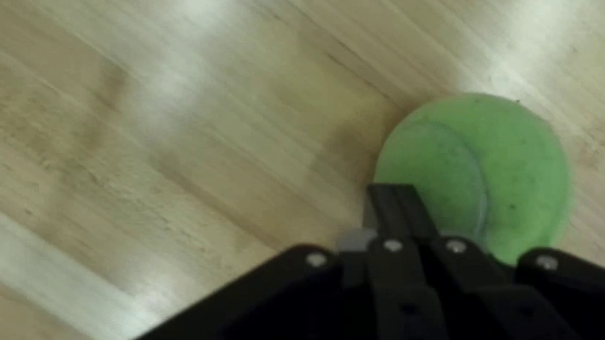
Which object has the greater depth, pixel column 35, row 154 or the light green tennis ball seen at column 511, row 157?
Pixel column 35, row 154
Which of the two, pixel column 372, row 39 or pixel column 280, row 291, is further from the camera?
Pixel column 372, row 39
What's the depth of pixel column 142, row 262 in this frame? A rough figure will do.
Around 22 centimeters
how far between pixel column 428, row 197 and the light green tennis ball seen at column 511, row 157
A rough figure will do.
Around 3 centimeters
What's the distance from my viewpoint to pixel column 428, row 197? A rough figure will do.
Around 17 centimeters
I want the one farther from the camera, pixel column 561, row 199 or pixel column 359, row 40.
Pixel column 359, row 40
